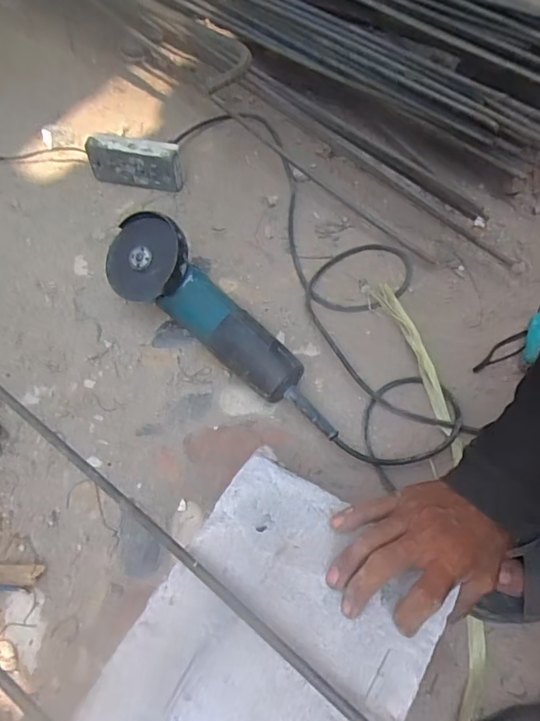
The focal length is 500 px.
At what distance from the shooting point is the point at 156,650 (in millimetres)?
369

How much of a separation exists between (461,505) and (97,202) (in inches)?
25.40

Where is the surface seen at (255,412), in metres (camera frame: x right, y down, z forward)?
(-0.017, 0.059, 0.573)

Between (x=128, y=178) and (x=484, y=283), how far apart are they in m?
0.52

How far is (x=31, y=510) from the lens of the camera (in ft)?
1.73

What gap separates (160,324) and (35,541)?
280 mm

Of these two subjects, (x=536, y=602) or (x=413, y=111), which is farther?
(x=413, y=111)

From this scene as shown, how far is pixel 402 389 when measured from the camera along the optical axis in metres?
0.57

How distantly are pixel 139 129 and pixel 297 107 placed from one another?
286 mm

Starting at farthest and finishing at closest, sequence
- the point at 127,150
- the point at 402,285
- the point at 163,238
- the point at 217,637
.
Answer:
1. the point at 127,150
2. the point at 402,285
3. the point at 163,238
4. the point at 217,637

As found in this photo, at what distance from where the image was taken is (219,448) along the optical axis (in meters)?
0.55

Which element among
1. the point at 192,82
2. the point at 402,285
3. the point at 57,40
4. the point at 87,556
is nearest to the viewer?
the point at 87,556

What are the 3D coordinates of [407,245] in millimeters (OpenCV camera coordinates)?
(184, -155, 670)

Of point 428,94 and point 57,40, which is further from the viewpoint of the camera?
point 57,40

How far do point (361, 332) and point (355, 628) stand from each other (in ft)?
1.11

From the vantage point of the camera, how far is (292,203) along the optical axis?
72.4 centimetres

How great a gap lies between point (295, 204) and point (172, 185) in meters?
0.18

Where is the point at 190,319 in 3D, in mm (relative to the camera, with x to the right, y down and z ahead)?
(-90, -46, 562)

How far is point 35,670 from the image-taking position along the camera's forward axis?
454 mm

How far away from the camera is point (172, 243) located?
0.56 meters

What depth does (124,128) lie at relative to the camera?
0.82 metres

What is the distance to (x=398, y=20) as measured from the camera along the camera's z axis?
2.322 ft

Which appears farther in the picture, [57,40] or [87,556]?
[57,40]
